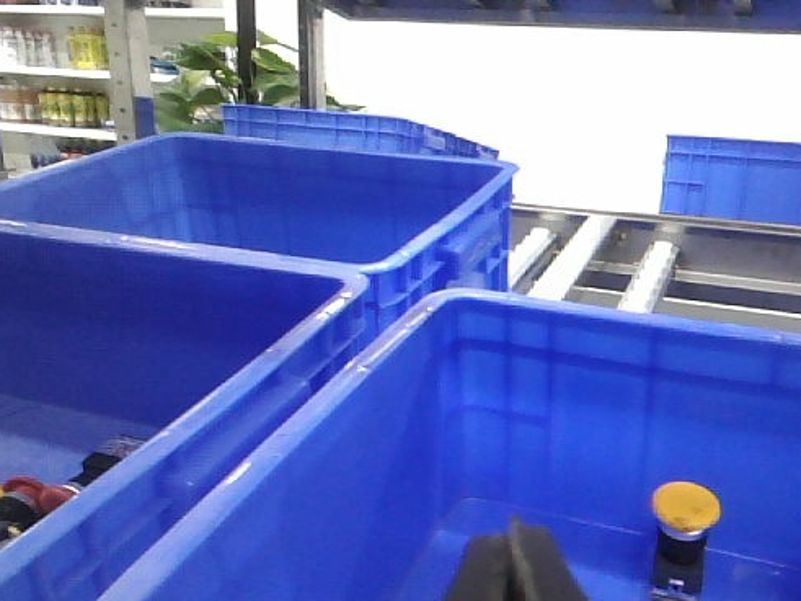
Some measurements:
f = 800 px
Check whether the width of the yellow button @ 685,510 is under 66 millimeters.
Yes.
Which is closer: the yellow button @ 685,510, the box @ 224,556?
The box is closer.
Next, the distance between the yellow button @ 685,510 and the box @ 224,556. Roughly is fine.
10 inches or so.
